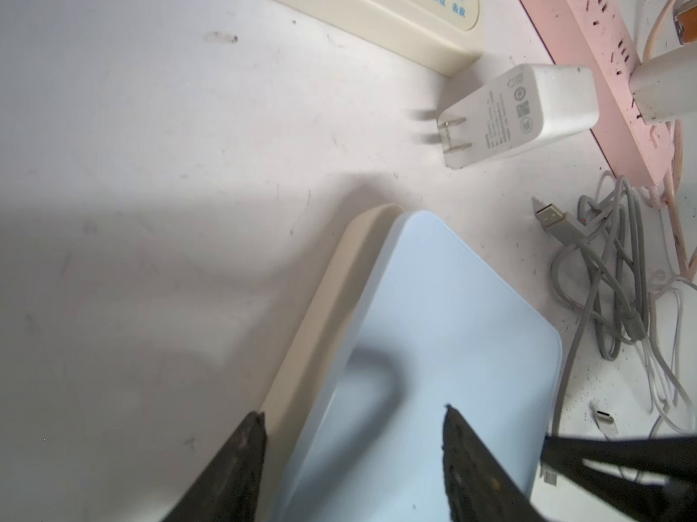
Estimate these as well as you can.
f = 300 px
Which would a lidar pulse from the camera bounce back from later: the white adapter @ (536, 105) or the pink power strip? Answer: The pink power strip
Nudging the white adapter sideways with fingers on its right side in the camera's view: away from the gripper or toward the gripper? Answer: Toward the gripper
If only the right half of the picture were kept, would the pink power strip be cropped out? Answer: No
Calling sorted(objects, key=lambda o: o.y) on pixel coordinates with y pointing down, which is last, the pink power strip or the white adapter? Answer: The white adapter
A shout from the camera bounces off each object. Which of the pink power strip or the white adapter sends its echo back slower? Answer: The pink power strip
